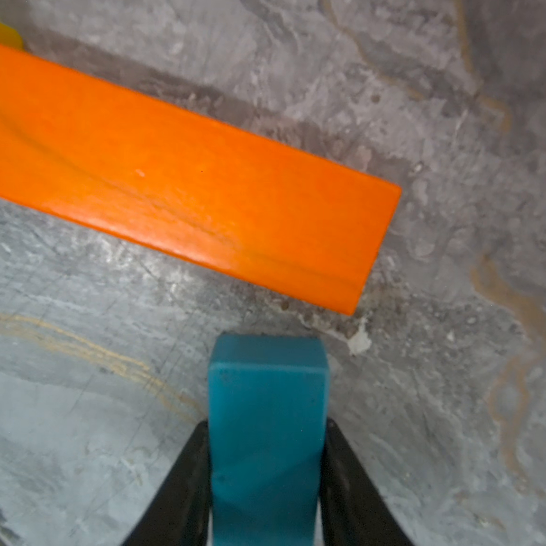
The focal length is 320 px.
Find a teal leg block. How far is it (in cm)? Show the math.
Position in the image: (269, 377)
Edge pixels: (210, 440), (323, 440)
Size in the image = 323 - 210 = 113 px
Actual size ≈ 2.8 cm
Distance = focal length · actual size / size in the image = 320 · 2.8 / 113 = 7.9 cm
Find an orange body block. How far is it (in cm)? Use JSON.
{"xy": [76, 148], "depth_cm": 6.6}
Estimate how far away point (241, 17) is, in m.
0.07
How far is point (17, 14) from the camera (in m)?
0.07
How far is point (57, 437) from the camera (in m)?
0.10
